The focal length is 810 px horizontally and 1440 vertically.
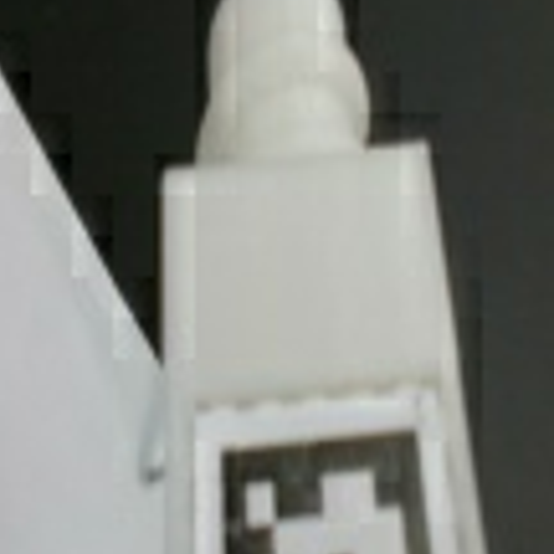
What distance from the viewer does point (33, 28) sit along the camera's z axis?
0.208 m

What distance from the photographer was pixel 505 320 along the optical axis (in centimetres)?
18.1

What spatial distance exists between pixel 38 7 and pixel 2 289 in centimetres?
5.0

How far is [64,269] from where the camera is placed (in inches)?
7.21

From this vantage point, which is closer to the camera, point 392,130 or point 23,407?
point 23,407

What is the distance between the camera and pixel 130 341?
17.7cm

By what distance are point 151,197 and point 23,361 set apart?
0.036 m

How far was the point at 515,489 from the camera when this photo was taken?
0.167m

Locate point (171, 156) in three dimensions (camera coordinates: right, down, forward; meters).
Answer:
(-0.025, -0.016, 0.195)

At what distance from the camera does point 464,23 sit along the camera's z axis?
21.2 centimetres

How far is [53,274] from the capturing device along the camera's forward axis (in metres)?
0.182

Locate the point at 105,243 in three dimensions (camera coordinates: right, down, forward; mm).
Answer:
(-39, -4, 186)

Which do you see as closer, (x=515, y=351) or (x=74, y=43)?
(x=515, y=351)

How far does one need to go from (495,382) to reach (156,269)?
0.077 metres

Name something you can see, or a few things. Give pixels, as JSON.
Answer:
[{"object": "tagged chair leg", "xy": [320, 351]}]

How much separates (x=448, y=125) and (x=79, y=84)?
9.1 centimetres

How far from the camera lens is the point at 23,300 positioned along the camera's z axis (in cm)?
18.0

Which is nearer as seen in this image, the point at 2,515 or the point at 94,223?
the point at 2,515
